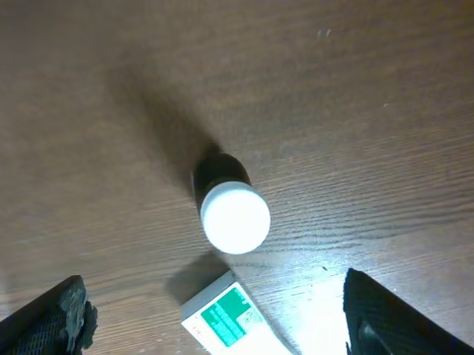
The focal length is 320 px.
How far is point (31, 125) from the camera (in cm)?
23.7
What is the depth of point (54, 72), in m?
0.234
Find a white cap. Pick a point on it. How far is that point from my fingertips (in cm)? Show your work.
Where the fingertips would meet: pixel (201, 294), depth ≈ 9.5 cm
White cap: pixel (235, 210), depth ≈ 13.9 cm
Forward = object depth - fingertip depth = 13.9 - 9.5 = 4.4 cm
Right of the fingertips ≈ 1.4 cm
Down from the fingertips ≈ -2.0 cm
Total distance = √(forward² + right² + down²) = √(4.4² + 1.4² + (-2.0)²) = 5.0 cm
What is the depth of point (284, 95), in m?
0.245
